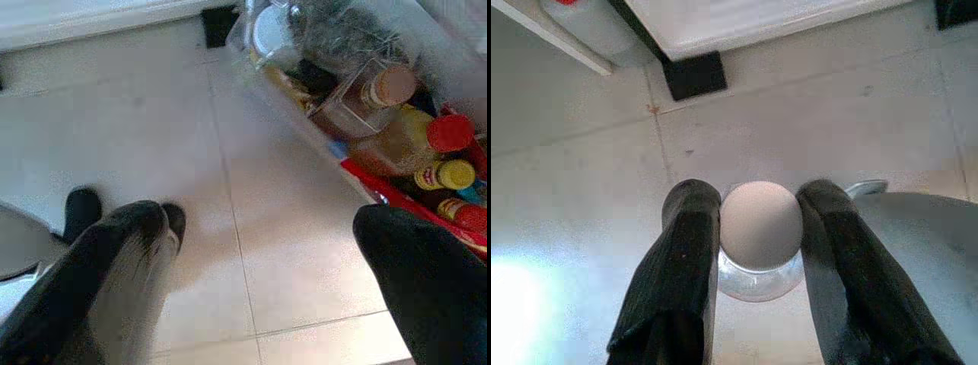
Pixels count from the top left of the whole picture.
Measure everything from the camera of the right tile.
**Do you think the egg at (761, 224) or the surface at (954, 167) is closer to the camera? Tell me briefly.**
The egg at (761, 224), by the look of it.

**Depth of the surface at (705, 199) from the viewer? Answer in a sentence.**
It's about 87 mm away.

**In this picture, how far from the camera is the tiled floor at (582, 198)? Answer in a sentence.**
The depth is 669 mm.

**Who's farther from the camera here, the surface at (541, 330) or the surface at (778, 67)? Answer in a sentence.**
The surface at (541, 330) is the farther one.

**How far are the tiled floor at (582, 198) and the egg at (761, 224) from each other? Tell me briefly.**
Best guess: 671 mm.

